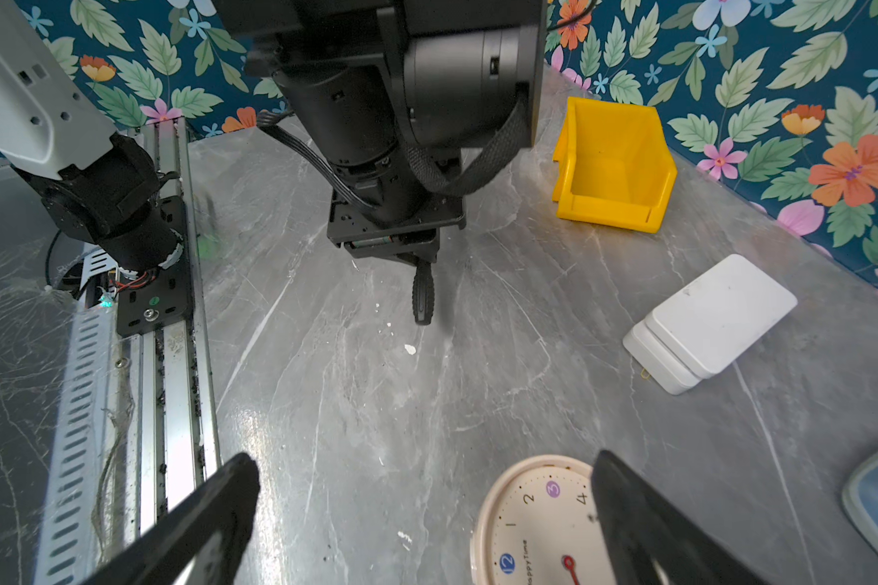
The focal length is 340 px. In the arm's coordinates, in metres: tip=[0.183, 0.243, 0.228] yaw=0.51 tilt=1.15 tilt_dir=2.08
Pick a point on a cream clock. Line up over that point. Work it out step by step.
Cream clock: at (537, 526)
Where the gripper would land: (414, 531)
Offset right in the picture ~ 0.090 m
Offset up in the picture ~ 0.000 m
Picture right, in the arm's axes = (cos(yaw), sin(yaw)) = (cos(0.51), sin(0.51)) = (0.873, 0.488)
Picture up, in the arm's axes = (-sin(yaw), cos(yaw)) = (-0.488, 0.873)
Move = offset right * picture right + offset up * picture up = 0.090 * (0.873, 0.488) + 0.000 * (-0.488, 0.873) = (0.079, 0.044) m
Target = tip + move = (0.183, 0.243) + (0.079, 0.044) = (0.262, 0.287) m
Length of the move = sqrt(0.079**2 + 0.044**2) = 0.090 m
Already lined up (within 0.02 m)? 0.090 >= 0.02, so no
